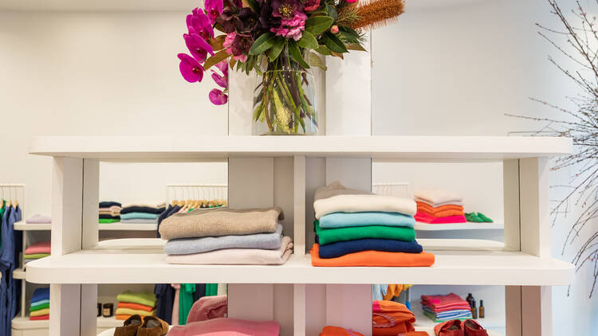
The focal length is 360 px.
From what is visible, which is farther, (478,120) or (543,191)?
(478,120)

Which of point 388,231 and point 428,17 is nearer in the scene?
point 388,231

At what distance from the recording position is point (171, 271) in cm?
75

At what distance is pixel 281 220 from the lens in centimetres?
98

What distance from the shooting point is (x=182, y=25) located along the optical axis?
140 cm

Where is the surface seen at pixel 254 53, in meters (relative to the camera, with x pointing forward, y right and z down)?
(0.75, -0.09, -0.24)

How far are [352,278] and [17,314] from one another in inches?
60.5

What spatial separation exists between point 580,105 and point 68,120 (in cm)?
263

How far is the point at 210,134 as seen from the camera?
143 centimetres

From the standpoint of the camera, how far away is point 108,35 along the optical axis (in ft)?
5.11

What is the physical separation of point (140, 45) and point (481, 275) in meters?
1.42

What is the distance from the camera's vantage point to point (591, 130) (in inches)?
75.5

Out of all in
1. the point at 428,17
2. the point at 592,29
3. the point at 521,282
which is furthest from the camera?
the point at 592,29

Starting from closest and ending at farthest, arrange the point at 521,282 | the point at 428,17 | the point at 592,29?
the point at 521,282
the point at 428,17
the point at 592,29

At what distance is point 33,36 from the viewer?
182 cm

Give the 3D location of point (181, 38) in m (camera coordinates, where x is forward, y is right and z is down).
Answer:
(1.42, -0.46, -0.51)

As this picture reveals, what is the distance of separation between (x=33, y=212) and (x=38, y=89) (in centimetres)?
71

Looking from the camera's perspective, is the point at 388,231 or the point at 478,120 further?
the point at 478,120

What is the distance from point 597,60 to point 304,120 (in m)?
1.99

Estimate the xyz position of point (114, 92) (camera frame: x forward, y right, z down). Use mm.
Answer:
(1570, -799, -326)

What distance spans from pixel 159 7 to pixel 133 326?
1121 millimetres

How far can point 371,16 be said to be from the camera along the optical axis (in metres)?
0.83

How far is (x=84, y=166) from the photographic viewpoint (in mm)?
971
